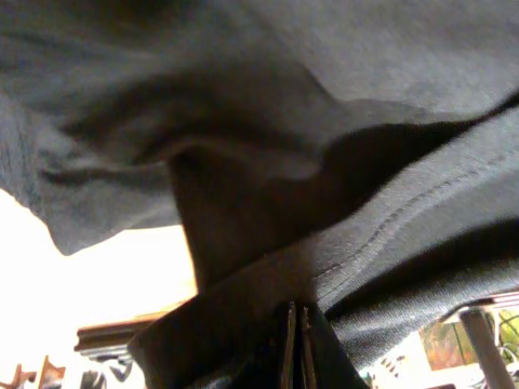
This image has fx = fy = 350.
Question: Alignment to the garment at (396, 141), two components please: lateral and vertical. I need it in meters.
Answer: 0.042 to the right / 0.027 up

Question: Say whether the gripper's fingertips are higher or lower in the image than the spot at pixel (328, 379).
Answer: higher

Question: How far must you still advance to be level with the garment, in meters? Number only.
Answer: 0.076

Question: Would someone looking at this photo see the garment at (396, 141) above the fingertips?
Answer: yes

